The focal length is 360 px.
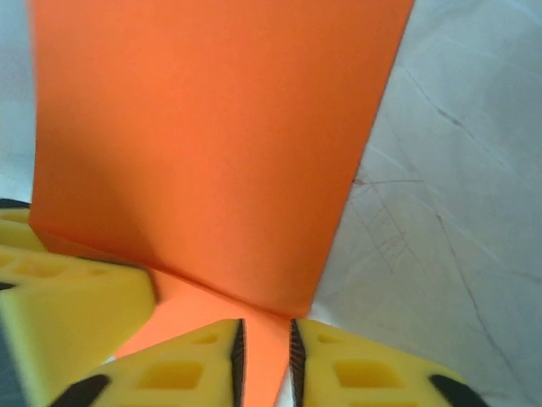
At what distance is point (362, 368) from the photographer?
7.0cm

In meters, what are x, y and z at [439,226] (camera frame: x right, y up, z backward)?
(0.036, -0.005, -0.077)

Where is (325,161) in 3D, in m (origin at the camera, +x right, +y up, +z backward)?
(0.013, 0.010, -0.089)

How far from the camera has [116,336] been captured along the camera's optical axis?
10.0 centimetres

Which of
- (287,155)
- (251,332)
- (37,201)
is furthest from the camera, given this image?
(37,201)

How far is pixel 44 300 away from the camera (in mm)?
85

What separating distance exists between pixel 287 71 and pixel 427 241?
0.051 meters

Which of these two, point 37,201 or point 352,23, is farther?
point 37,201

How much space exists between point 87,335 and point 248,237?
5.1 centimetres

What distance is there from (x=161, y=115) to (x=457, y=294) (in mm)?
94

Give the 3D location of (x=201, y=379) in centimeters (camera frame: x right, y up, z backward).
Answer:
(-1.2, -3.1, -6.2)

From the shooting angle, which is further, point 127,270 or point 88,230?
point 88,230

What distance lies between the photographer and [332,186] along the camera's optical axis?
89mm

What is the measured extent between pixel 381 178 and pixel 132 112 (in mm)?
81

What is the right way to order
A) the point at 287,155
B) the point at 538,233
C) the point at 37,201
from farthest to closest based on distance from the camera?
the point at 37,201 > the point at 287,155 > the point at 538,233

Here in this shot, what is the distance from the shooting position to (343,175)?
8.7 centimetres

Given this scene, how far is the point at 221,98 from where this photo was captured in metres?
0.100

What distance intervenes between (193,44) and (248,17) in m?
0.020

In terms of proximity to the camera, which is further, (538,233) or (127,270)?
(127,270)

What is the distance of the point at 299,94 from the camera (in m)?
0.087

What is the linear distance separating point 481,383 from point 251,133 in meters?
0.080

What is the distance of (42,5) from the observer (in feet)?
0.434

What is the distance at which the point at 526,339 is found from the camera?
7.3 cm
